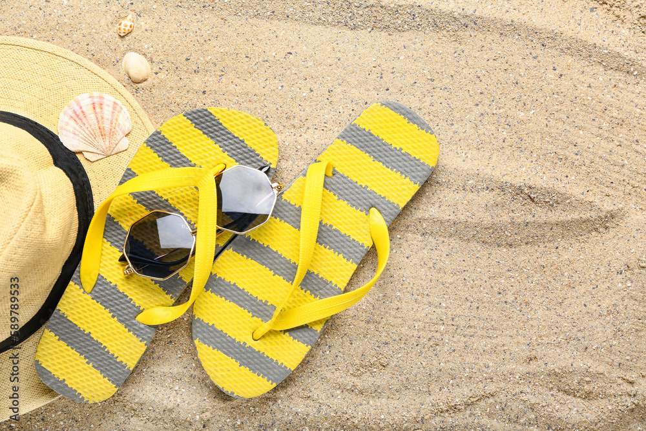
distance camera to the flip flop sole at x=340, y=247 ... 390 millimeters
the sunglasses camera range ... 367 millimeters
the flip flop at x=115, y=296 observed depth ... 377 millimeters
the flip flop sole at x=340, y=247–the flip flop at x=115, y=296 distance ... 182 millimeters
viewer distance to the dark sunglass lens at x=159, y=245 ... 367 millimeters
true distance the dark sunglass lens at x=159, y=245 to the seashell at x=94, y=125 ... 101 millimeters
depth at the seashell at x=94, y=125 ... 358 millimeters
